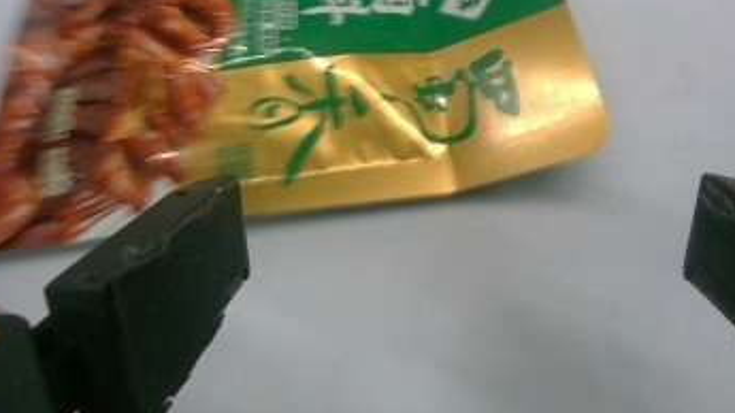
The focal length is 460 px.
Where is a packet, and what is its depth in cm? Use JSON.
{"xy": [333, 56], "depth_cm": 17.8}
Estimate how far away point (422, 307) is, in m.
0.15
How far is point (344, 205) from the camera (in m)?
0.16
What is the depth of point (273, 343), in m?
0.15
